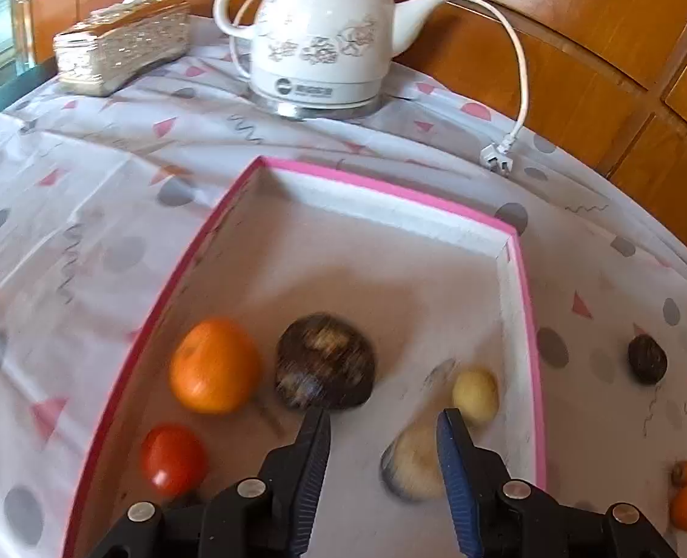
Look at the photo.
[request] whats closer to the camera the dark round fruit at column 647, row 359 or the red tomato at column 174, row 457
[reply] The red tomato.
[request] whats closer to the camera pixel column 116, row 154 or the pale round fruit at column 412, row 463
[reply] The pale round fruit at column 412, row 463.
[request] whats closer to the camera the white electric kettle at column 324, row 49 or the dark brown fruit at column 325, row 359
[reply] The dark brown fruit.
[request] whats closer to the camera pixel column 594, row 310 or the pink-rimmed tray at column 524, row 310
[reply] The pink-rimmed tray at column 524, row 310.
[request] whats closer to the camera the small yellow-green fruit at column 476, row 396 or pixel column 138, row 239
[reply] The small yellow-green fruit at column 476, row 396.
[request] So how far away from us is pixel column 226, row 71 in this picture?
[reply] 40.3 centimetres.
